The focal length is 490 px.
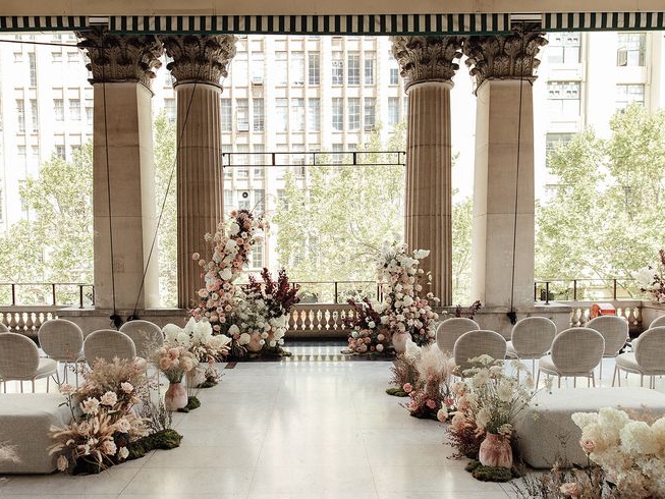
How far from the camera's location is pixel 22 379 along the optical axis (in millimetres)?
5895

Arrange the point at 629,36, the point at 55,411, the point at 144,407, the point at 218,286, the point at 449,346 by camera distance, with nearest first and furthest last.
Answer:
the point at 55,411 < the point at 144,407 < the point at 449,346 < the point at 218,286 < the point at 629,36

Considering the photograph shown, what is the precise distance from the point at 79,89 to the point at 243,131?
11416 mm

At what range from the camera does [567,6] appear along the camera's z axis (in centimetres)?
788

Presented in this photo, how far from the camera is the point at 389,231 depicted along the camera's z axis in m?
26.3

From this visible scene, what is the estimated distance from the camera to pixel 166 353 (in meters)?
5.63

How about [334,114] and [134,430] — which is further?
[334,114]

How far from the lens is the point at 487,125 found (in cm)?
993

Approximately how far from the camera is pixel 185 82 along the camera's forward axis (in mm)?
9996

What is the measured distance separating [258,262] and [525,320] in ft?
96.4

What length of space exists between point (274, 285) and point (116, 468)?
4969 mm

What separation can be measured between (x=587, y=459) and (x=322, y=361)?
16.5 ft

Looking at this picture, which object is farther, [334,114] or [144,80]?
[334,114]

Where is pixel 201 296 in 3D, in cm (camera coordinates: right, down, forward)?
(-235, 85, 875)

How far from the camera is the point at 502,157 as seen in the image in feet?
32.5

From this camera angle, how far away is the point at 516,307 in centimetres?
998

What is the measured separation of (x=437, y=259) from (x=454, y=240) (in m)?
16.5

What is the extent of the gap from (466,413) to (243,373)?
4.28m

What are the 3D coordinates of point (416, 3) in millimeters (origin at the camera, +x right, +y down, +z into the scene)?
(1277, -3769, 7571)

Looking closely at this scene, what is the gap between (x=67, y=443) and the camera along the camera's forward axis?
157 inches

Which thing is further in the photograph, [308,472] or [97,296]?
[97,296]

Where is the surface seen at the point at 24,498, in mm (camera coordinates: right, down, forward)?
(-2367, 1916, 3732)

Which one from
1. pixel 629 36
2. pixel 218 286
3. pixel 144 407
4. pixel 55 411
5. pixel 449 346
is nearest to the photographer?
pixel 55 411
